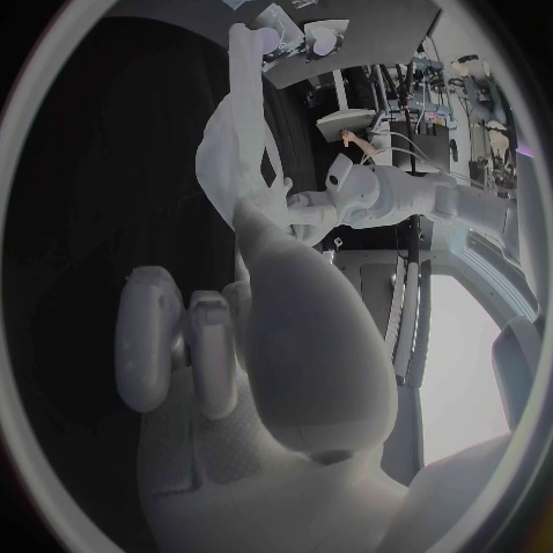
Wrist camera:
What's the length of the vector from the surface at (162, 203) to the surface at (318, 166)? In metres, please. 2.39 m.
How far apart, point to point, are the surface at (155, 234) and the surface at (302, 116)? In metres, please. 2.29 m.
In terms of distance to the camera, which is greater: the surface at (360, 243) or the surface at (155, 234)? The surface at (360, 243).
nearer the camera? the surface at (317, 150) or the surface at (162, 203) The surface at (162, 203).
